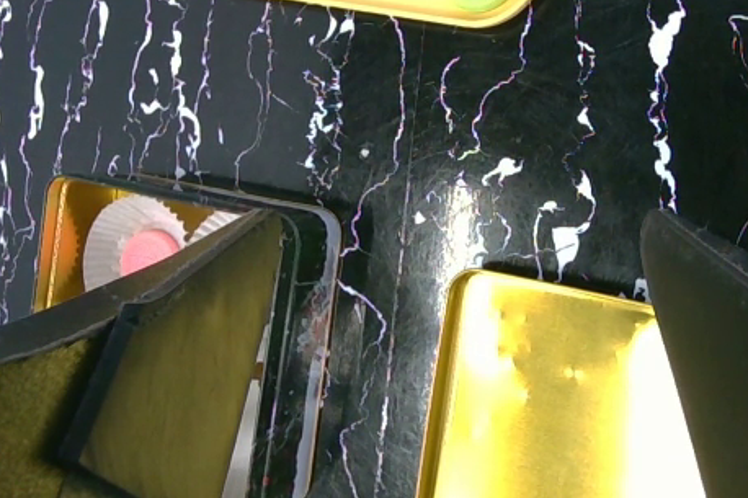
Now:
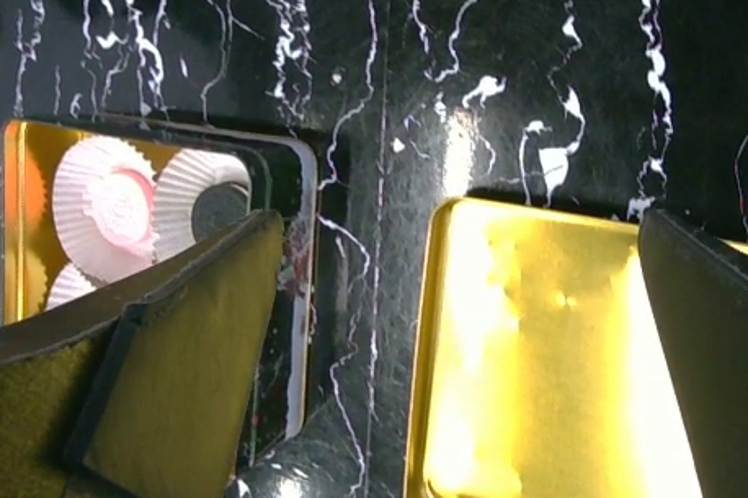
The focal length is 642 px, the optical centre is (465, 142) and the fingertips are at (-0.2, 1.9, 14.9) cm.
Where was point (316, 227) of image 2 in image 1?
[335, 292]
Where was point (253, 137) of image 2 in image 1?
[282, 204]
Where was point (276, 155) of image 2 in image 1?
[304, 222]
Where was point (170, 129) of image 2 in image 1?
[204, 192]
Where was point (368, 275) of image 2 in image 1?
[383, 341]
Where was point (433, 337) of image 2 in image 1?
[443, 405]
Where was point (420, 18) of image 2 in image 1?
[446, 102]
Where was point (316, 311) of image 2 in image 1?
[330, 375]
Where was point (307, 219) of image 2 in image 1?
[328, 284]
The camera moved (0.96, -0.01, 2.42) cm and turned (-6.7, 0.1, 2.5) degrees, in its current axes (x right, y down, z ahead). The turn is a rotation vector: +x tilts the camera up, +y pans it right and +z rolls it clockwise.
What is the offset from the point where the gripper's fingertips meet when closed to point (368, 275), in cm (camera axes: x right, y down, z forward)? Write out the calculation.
In image 1: (383, 341)
Lens distortion: small
With the camera's turn undone = (383, 341) rotated by (6.7, -0.1, -2.5) degrees = (391, 265)
Parallax in x = 391 - 368 = 23 px
Pixels from centre = 391 - 465 = -74 px
Depth = (focal length · move right - pixels from centre · move ahead) / parallax = (642 · 0.96 - (-74) · 2.42) / 23 = (616.32 - (-179.08)) / 23 = 795.4 / 23 = 34.6 cm
Right of the camera = (x - centre x) · depth / focal length = (368 - 465) · 34.6 / 642 = -5.2 cm
Down from the camera = (y - centre y) · depth / focal length = (275 - 142) · 34.6 / 642 = 7.2 cm
Offset = (right, down, depth) - fingertips = (-5.2, 7.2, 34.6) - (-0.2, 1.9, 14.9) = (-5.0, 5.3, 19.7) cm
Between the fingers? no
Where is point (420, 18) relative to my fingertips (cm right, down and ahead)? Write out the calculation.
In image 1: (446, 102)
Lens distortion: small
With the camera's turn undone = (446, 102) rotated by (6.7, -0.1, -2.5) degrees = (441, 27)
Parallax in x = 441 - 420 = 21 px
Pixels from centre = 441 - 465 = -24 px
Depth = (focal length · move right - pixels from centre · move ahead) / parallax = (642 · 0.96 - (-24) · 2.42) / 21 = (616.32 - (-58.08)) / 21 = 674.4 / 21 = 32.1 cm
Right of the camera = (x - centre x) · depth / focal length = (420 - 465) · 32.1 / 642 = -2.2 cm
Down from the camera = (y - centre y) · depth / focal length = (18 - 142) · 32.1 / 642 = -6.2 cm
Offset = (right, down, depth) - fingertips = (-2.2, -6.2, 32.1) - (-0.2, 1.9, 14.9) = (-2.0, -8.1, 17.2) cm
Between the fingers? no
